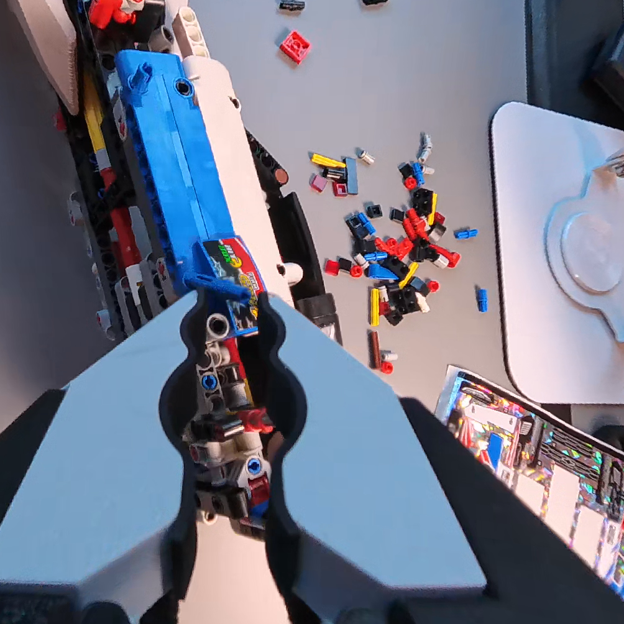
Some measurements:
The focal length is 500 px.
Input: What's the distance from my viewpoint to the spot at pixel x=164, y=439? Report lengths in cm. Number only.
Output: 8.0
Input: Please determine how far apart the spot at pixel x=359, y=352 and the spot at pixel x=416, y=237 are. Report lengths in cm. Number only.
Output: 9.0
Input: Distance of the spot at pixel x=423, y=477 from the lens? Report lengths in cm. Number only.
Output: 8.0
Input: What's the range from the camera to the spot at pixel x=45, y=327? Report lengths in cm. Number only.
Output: 23.4
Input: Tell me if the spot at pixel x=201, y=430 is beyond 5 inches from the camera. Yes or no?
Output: Yes.
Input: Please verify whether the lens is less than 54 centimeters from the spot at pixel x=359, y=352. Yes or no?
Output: Yes.
